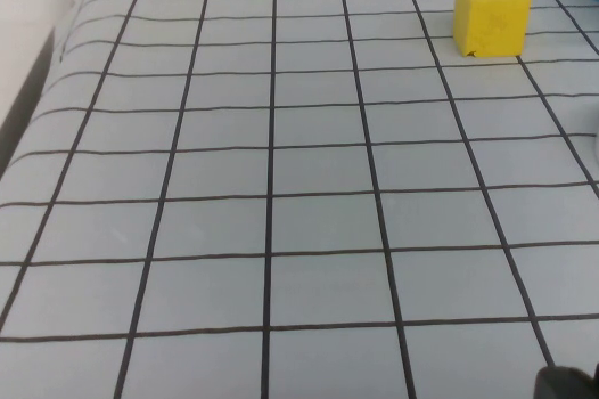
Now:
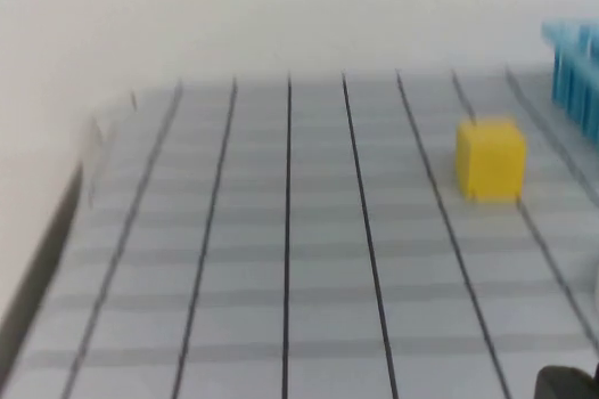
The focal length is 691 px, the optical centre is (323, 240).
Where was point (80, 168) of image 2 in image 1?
[55, 42]
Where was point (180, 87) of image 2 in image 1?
out of view
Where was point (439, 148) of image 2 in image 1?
[435, 8]
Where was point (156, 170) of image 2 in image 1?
[134, 34]
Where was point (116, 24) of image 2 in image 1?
out of view
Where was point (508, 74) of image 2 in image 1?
out of view
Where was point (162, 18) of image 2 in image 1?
out of view
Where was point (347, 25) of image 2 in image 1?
out of view
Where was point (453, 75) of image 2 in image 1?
out of view
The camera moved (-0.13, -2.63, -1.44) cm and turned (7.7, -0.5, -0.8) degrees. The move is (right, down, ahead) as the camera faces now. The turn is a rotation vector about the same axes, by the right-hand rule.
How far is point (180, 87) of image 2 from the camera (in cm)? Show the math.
Match in image 1: out of view, so can't triangulate
Estimated depth: about 66.0 cm
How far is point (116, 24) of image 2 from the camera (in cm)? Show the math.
Match in image 1: out of view, so can't triangulate
Estimated depth: about 63.2 cm
